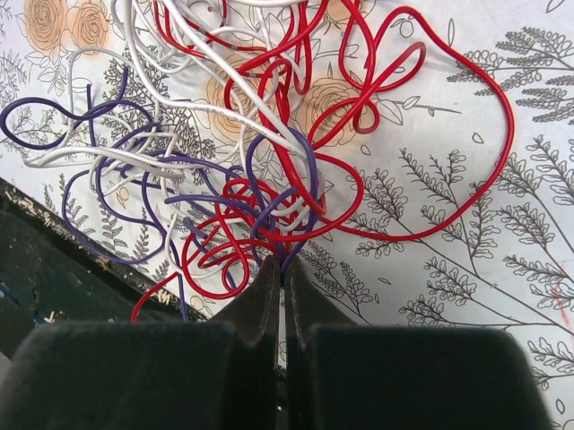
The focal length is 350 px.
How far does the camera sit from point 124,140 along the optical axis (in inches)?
7.27

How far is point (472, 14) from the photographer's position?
0.112 m

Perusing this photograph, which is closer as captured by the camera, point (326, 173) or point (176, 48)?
point (326, 173)

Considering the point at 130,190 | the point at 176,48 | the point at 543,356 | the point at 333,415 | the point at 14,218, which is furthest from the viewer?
the point at 14,218

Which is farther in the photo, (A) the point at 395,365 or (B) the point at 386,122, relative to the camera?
(B) the point at 386,122

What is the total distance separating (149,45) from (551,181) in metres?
0.179

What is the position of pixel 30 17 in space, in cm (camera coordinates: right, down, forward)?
(-15.3, -12.0, 20.8)

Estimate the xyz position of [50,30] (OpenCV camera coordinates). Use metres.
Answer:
(-0.137, -0.110, 0.202)

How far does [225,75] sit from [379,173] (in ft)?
0.264

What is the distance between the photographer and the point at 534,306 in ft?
0.379

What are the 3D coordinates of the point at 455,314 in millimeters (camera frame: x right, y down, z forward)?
(61, 35, 127)

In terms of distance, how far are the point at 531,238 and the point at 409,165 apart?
4.6 centimetres

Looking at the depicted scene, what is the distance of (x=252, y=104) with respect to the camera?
15.1cm

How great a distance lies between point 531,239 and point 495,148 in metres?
0.032

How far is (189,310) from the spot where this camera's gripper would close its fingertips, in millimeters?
82

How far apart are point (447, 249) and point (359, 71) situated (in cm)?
7.2

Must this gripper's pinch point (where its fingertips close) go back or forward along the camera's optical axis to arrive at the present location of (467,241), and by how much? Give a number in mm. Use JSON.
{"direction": "back", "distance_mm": 28}

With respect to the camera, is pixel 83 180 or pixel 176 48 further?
pixel 83 180

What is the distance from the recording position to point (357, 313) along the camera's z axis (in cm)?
14.3

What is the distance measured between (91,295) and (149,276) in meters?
0.066

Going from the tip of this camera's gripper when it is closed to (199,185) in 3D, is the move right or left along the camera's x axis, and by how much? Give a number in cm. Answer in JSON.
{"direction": "left", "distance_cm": 4.1}

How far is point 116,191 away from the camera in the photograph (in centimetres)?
19.7

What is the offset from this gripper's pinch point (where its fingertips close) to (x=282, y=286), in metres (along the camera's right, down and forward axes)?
(0.000, 0.003, -0.031)

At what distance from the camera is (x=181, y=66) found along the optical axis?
0.162m

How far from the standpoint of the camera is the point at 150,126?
17.5 centimetres

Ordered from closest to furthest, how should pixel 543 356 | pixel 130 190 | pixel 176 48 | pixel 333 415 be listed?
pixel 333 415 < pixel 543 356 < pixel 176 48 < pixel 130 190

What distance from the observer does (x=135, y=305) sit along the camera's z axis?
0.699ft
